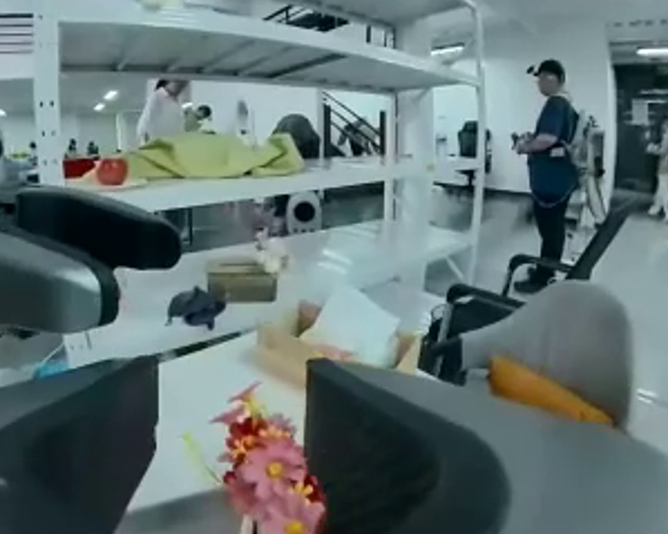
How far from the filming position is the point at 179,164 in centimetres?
88.8

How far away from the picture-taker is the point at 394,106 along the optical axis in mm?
2154

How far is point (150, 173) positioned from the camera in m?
0.900

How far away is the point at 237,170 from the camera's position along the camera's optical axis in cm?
91.0

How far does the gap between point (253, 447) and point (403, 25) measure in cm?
248.6

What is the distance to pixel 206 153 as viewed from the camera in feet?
3.051

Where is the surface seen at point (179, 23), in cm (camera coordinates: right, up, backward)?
(-33.7, 57.8, -60.8)

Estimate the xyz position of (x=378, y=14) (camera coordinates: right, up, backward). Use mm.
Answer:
(366, 1489, -1762)

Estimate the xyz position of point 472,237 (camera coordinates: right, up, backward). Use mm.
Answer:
(819, 150, -2051)

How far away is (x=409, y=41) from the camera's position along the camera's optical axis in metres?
1.994

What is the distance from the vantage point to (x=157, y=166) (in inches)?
35.30

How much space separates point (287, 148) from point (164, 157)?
0.385 m

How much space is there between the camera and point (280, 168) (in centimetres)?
97.2

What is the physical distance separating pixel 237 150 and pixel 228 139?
3.36 inches

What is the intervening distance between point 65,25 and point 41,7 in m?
0.071

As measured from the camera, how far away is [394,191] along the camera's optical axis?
2.399m
